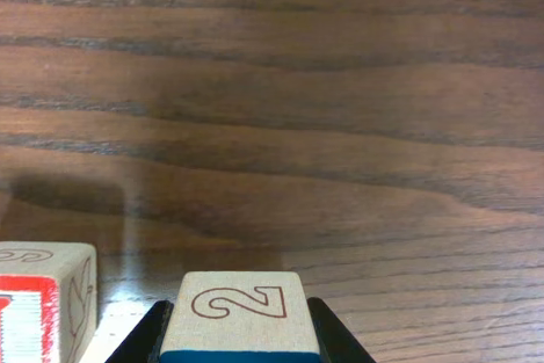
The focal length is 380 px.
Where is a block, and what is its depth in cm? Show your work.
Location: (239, 349)
Endpoints: (165, 336), (316, 336)
Size in the image = 316 - 165 = 151 px
Physical size ≈ 3.0 cm
Distance = focal length · physical size / size in the image = 380 · 3.0 / 151 = 7.5 cm
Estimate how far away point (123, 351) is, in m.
0.067
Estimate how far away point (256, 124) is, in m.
0.113
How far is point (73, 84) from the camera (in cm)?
10.8
